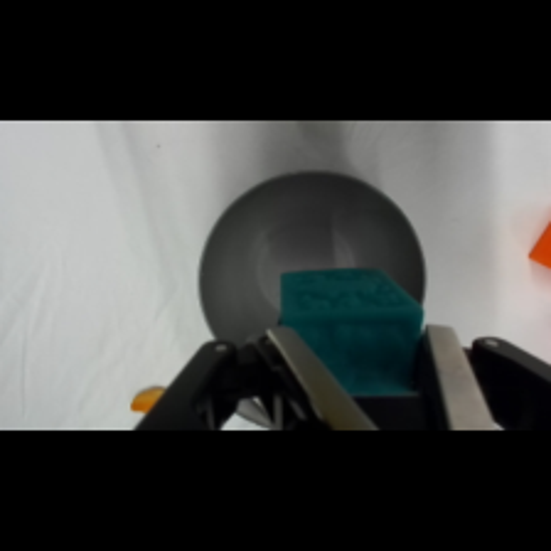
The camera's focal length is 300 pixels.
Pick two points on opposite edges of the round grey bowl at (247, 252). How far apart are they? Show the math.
True size ≈ 16.4 cm
Opposite edges: (199, 275), (409, 224)
Size in pixels = √((409 - 199)² + (275 - 224)²) = 216 px
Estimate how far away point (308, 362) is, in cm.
9.0
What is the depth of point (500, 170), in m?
0.262
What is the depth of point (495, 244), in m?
0.276
